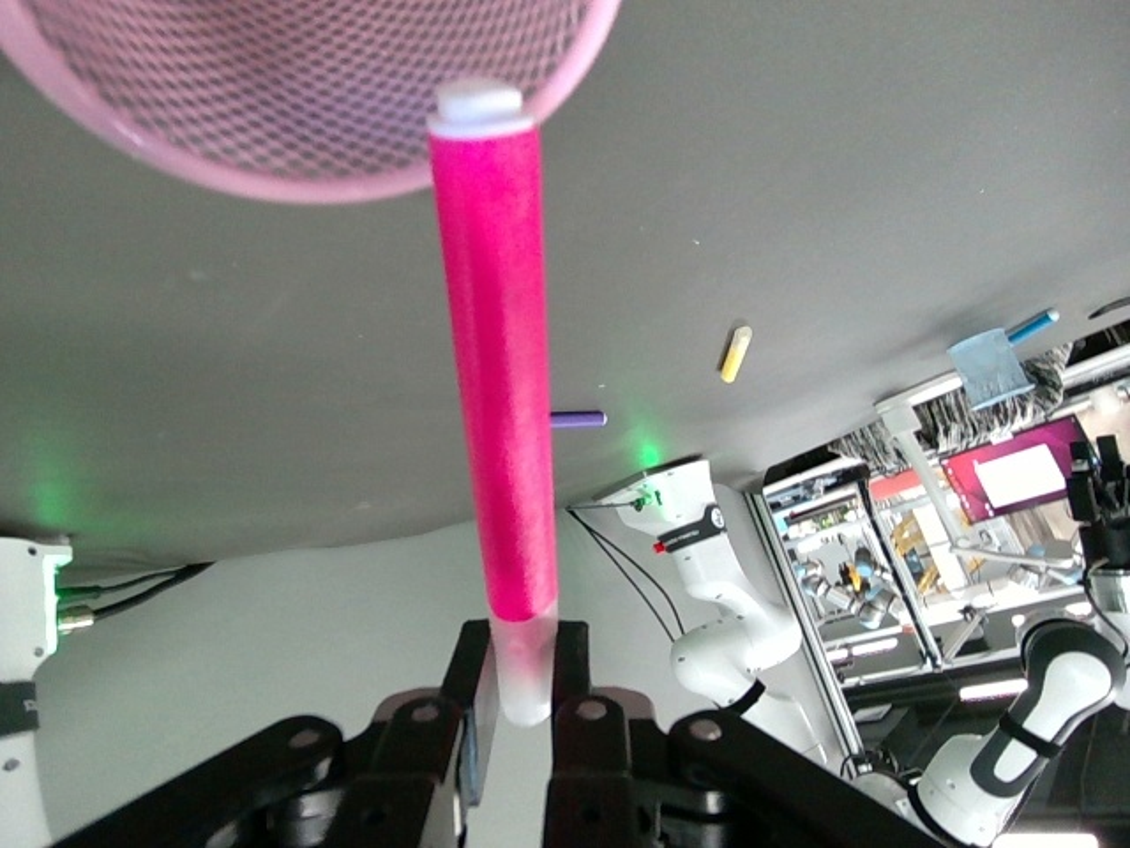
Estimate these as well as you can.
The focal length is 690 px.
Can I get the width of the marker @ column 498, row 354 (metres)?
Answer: Around 0.013 m
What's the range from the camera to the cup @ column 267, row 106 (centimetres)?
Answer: Around 13.3 cm
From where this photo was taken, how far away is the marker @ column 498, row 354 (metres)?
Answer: Around 0.094 m
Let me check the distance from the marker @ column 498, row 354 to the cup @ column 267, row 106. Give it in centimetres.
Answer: Around 8.3 cm
